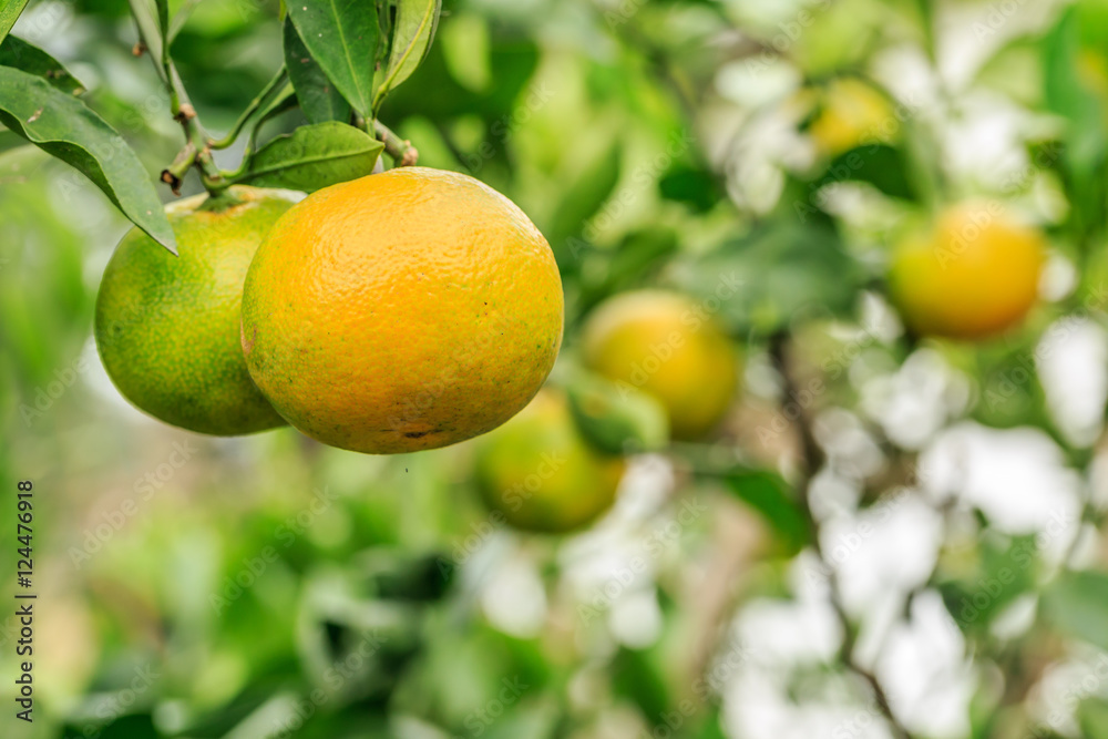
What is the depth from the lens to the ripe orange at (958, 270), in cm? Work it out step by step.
Edge pixels: (891, 271), (1041, 271)
Physical size across the line of sight ≈ 4.8 cm
Size in the image = 1041 - 891 = 150 px
Focal length ≈ 3410 px
Depth = focal length × physical size / size in the image = 3410 × 4.8 / 150 = 109.1 cm
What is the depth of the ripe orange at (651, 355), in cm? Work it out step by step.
Edge pixels: (598, 308), (727, 411)
Physical size across the line of sight ≈ 5.6 cm
Size in the image = √((727 - 598)² + (411 - 308)²) = 165 px
Depth = focal length × physical size / size in the image = 3410 × 5.6 / 165 = 115.7 cm
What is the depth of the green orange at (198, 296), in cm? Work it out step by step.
Edge pixels: (233, 185), (233, 436)
Physical size across the line of sight ≈ 5.7 cm
Size in the image = 436 - 185 = 251 px
Depth = focal length × physical size / size in the image = 3410 × 5.7 / 251 = 77.4 cm
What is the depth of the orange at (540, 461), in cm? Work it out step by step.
Edge pixels: (498, 428), (590, 524)
Physical size across the line of sight ≈ 4.2 cm
Size in the image = √((590 - 498)² + (524 - 428)²) = 133 px
Depth = focal length × physical size / size in the image = 3410 × 4.2 / 133 = 107.7 cm
